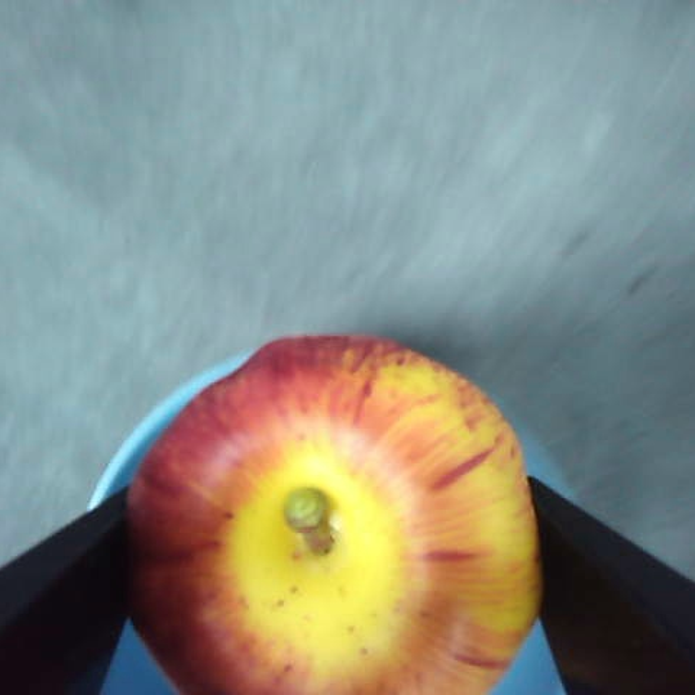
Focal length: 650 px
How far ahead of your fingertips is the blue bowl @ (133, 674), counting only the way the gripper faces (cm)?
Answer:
about 1.7 centimetres
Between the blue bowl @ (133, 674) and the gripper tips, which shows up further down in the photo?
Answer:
the blue bowl @ (133, 674)
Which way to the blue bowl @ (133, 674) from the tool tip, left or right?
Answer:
left
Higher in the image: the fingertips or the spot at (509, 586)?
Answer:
the fingertips
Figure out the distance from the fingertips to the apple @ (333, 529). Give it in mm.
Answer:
about 29 millimetres
